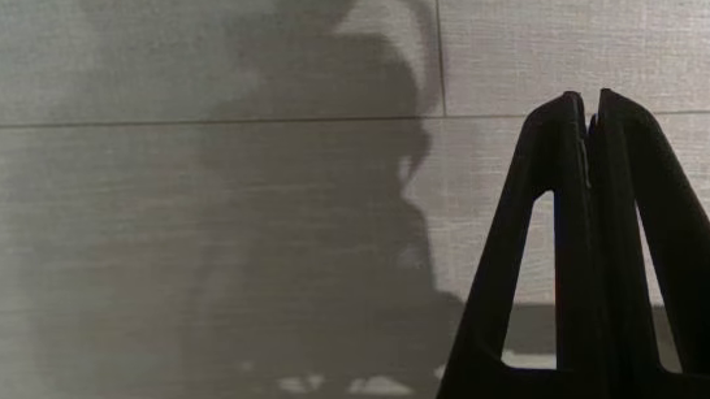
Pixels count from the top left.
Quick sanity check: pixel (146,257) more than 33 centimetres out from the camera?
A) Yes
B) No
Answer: A)
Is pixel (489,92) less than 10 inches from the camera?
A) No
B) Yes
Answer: A)
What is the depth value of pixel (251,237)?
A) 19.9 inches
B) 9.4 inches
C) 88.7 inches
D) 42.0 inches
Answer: A)
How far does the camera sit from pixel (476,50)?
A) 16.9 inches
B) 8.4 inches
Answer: A)
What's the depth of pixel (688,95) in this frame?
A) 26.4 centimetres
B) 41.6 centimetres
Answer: B)
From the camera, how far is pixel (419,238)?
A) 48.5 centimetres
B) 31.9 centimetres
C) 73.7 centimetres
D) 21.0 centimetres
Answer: A)
